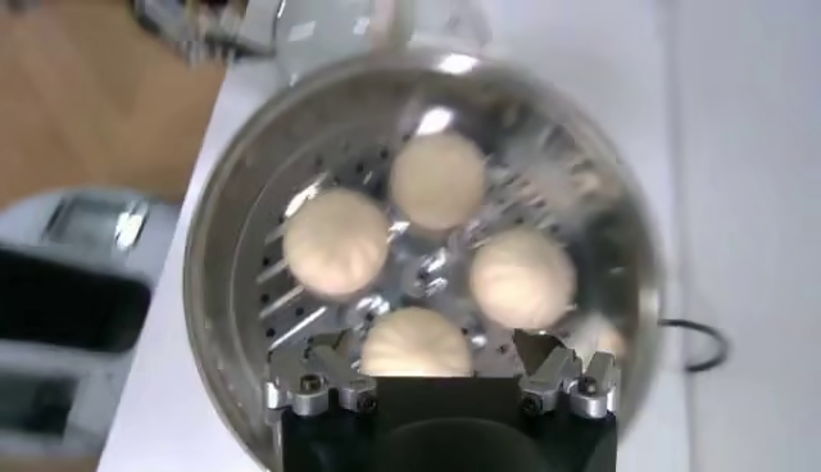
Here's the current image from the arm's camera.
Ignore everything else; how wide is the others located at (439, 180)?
I'd put it at 0.072 m.
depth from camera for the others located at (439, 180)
Its depth is about 0.308 m.
